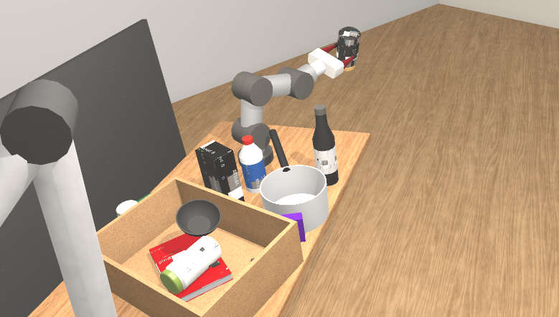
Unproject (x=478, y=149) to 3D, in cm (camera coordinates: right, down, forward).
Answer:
(109.7, -4.7, 275.3)

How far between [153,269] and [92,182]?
0.496 metres

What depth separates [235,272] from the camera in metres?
1.161

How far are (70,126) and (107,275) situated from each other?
670 millimetres

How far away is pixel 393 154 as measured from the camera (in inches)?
111.79

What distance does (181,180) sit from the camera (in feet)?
4.288

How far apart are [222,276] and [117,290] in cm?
24.2

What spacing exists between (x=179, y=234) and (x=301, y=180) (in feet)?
1.153

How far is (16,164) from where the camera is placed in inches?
21.29

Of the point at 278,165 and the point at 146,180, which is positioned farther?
the point at 146,180

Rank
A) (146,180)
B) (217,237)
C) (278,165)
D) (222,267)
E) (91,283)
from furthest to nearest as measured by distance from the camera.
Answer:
(146,180) → (278,165) → (217,237) → (222,267) → (91,283)

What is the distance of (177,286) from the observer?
1.067m

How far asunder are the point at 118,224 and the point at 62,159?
66.9 cm

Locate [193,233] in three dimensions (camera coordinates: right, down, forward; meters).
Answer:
(-0.194, 0.170, 1.135)

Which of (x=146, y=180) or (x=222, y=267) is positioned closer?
(x=222, y=267)

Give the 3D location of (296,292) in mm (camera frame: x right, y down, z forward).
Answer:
(71, 558, 2078)

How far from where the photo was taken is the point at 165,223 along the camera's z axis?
1.326m

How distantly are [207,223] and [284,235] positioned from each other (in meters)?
0.223

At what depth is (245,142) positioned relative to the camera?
134.9cm

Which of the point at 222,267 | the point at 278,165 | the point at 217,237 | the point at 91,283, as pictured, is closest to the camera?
the point at 91,283

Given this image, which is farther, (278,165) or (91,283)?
(278,165)

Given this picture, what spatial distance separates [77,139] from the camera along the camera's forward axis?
150.0 cm

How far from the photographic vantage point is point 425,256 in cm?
214.4
